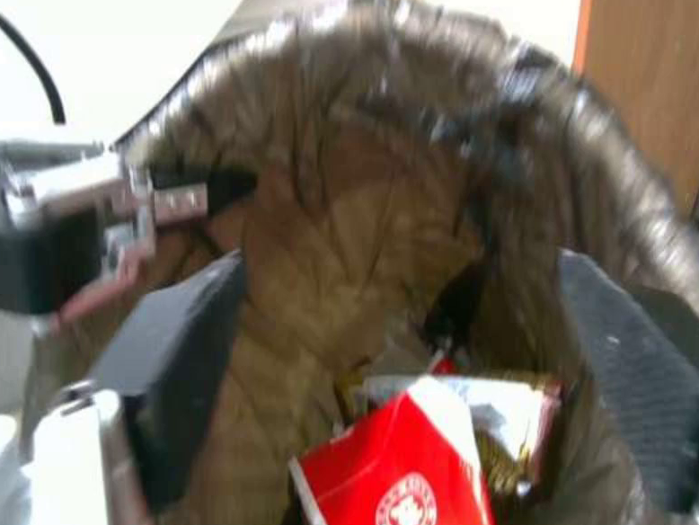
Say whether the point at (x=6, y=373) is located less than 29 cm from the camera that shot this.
No.

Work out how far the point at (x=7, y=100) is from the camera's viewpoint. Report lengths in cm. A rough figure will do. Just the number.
54

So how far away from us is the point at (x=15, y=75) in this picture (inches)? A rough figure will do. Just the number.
21

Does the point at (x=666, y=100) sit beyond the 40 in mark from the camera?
No.

